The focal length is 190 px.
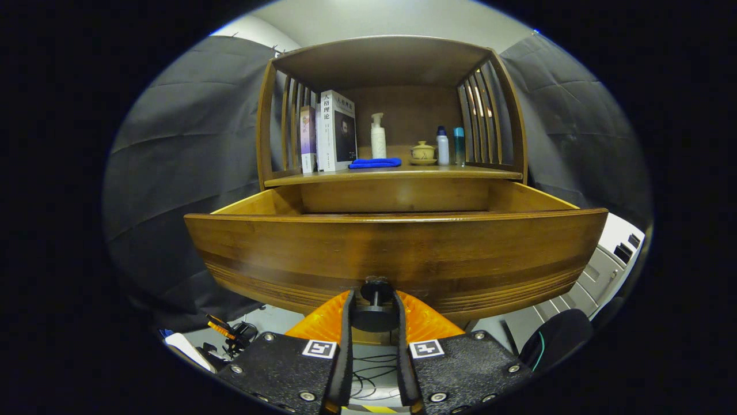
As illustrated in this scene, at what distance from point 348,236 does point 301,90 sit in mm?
592

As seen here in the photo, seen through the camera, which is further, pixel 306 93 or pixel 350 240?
pixel 306 93

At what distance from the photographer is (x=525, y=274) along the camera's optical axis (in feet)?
0.466

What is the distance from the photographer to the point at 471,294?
6.02 inches

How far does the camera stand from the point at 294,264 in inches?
6.34

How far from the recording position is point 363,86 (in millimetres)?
537

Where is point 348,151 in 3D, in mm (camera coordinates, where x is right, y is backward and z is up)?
(-77, -525, 216)

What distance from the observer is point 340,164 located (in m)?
0.487

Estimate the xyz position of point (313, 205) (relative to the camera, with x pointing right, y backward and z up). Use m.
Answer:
(-0.155, -0.466, 0.028)

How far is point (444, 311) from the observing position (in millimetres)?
159

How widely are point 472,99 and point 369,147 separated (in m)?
0.408

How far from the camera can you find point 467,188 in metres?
0.404

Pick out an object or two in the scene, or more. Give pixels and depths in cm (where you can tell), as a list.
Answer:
- countertop (398, 173): 31.4 cm
- knob (375, 308)

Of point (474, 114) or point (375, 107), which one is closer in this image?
point (474, 114)

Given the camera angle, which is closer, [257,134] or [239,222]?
[239,222]

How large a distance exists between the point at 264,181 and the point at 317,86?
0.463 m

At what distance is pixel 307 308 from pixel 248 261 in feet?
0.289

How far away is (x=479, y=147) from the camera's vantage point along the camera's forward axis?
1.477 ft
